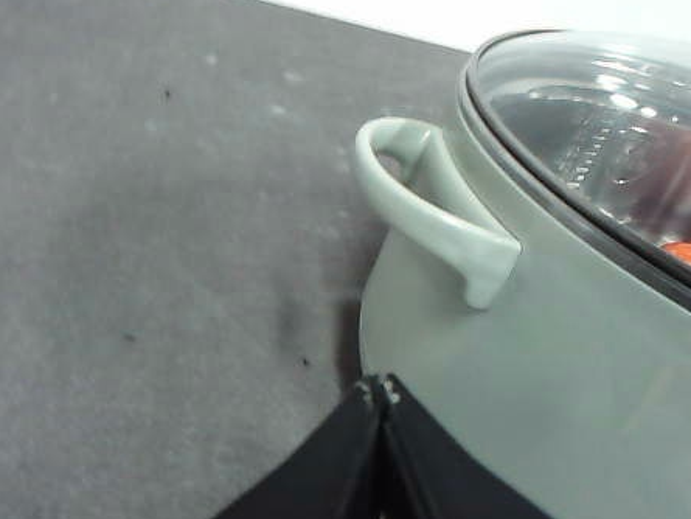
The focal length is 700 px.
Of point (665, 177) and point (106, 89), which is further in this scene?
point (106, 89)

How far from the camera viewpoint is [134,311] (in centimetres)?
30.7

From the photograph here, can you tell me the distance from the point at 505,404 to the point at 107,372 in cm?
15.5

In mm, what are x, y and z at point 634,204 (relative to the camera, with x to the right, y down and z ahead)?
(145, -28, 347)

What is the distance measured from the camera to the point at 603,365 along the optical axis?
0.592 ft

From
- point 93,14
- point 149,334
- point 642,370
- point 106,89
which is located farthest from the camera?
point 93,14

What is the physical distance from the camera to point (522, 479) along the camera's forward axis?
205 millimetres

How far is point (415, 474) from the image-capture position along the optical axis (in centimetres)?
9.2

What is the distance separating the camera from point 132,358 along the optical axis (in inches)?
11.23

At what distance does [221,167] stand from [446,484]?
14.15 inches

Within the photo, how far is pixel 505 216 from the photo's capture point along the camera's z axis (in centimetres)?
19.8

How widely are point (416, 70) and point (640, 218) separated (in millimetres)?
379

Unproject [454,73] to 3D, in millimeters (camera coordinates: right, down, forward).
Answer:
(110, -188, 709)

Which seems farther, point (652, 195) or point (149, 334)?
point (652, 195)

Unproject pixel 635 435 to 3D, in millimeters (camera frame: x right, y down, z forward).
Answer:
(75, 46, 181)

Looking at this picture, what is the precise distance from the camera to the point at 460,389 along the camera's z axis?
217mm

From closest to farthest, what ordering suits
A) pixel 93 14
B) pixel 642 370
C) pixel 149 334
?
pixel 642 370
pixel 149 334
pixel 93 14

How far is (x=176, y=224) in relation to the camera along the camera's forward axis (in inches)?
14.42

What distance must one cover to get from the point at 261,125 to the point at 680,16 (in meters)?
0.597

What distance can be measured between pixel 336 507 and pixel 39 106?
400 millimetres

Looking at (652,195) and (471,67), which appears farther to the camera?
(652,195)

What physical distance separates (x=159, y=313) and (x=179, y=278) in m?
0.027

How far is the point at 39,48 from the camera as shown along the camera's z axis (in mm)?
484
